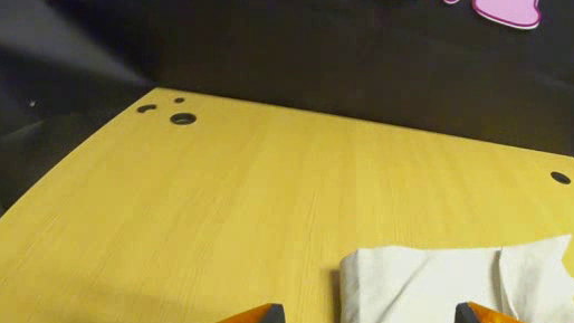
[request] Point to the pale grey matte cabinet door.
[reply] Not in the image
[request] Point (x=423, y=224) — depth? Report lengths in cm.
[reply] 53.5
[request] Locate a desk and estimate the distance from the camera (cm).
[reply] (x=162, y=221), 49.0 centimeters
